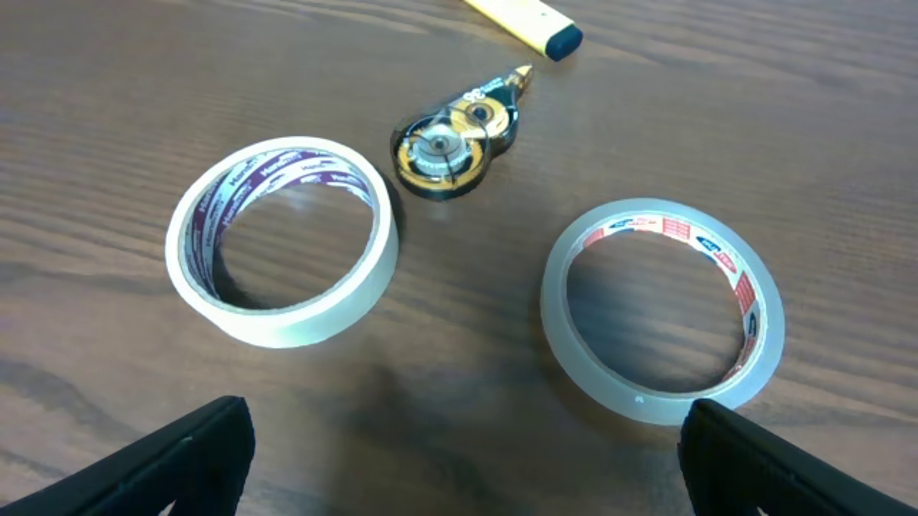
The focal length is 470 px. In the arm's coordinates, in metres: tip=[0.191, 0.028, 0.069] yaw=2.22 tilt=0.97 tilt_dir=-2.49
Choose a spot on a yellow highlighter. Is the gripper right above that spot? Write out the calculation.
Yellow highlighter: pixel (524, 23)
Where the gripper would land: (460, 464)
Error right in the image ≈ 0.035 m
Error up in the image ≈ 0.231 m
Image right, in the arm's axes = (cos(yaw), sin(yaw)) = (cos(2.22), sin(2.22)) = (-0.605, 0.797)
Image up, in the arm's axes = (-sin(yaw), cos(yaw)) = (-0.797, -0.605)
Move = error right × image right + error up × image up = 0.035 × (-0.605, 0.797) + 0.231 × (-0.797, -0.605) = (-0.205, -0.112) m
Goal = tip + move = (0.191, 0.028) + (-0.205, -0.112) = (-0.014, -0.084) m
Distance to move = √((-0.205)² + (-0.112)²) = 0.234 m
Lined up (within 0.02 m)? 0.234 ≥ 0.02, so no
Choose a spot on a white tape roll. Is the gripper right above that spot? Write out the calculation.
White tape roll: pixel (284, 162)
Where the gripper would land: (460, 464)
Error right in the image ≈ -0.081 m
Error up in the image ≈ 0.125 m
Image right, in the arm's axes = (cos(yaw), sin(yaw)) = (cos(2.22), sin(2.22)) = (-0.605, 0.797)
Image up, in the arm's axes = (-sin(yaw), cos(yaw)) = (-0.797, -0.605)
Move = error right × image right + error up × image up = -0.081 × (-0.605, 0.797) + 0.125 × (-0.797, -0.605) = (-0.051, -0.140) m
Goal = tip + move = (0.191, 0.028) + (-0.051, -0.140) = (0.140, -0.112) m
Distance to move = √((-0.051)² + (-0.140)²) = 0.149 m
Lined up (within 0.02 m)? 0.149 ≥ 0.02, so no
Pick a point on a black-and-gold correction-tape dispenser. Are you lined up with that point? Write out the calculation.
Black-and-gold correction-tape dispenser: pixel (448, 141)
Where the gripper would land: (460, 464)
Error right in the image ≈ -0.006 m
Error up in the image ≈ 0.139 m
Image right, in the arm's axes = (cos(yaw), sin(yaw)) = (cos(2.22), sin(2.22)) = (-0.605, 0.797)
Image up, in the arm's axes = (-sin(yaw), cos(yaw)) = (-0.797, -0.605)
Move = error right × image right + error up × image up = -0.006 × (-0.605, 0.797) + 0.139 × (-0.797, -0.605) = (-0.107, -0.089) m
Goal = tip + move = (0.191, 0.028) + (-0.107, -0.089) = (0.084, -0.061) m
Distance to move = √((-0.107)² + (-0.089)²) = 0.139 m
Lined up (within 0.02 m)? 0.139 ≥ 0.02, so no
